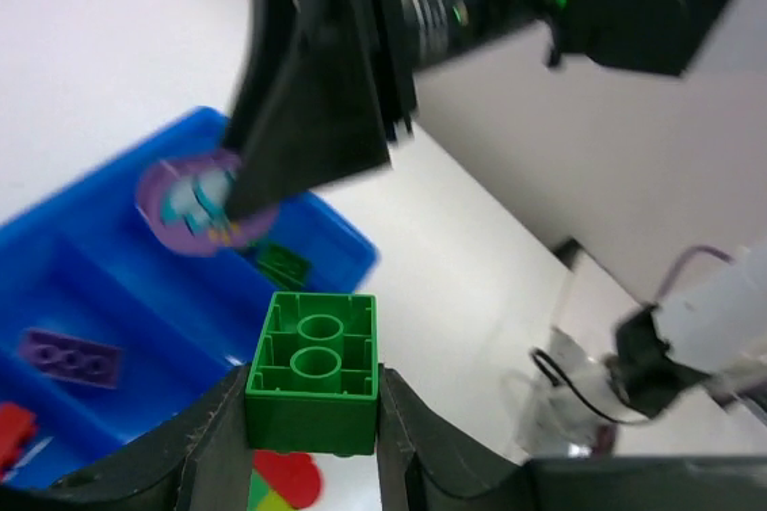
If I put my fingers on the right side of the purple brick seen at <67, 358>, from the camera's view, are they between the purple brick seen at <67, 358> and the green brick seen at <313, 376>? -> yes
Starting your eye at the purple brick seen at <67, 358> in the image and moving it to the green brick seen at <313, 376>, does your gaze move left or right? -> right
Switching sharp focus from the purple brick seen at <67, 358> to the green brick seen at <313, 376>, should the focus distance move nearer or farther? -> nearer
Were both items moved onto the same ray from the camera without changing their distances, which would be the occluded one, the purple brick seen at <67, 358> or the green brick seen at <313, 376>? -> the purple brick
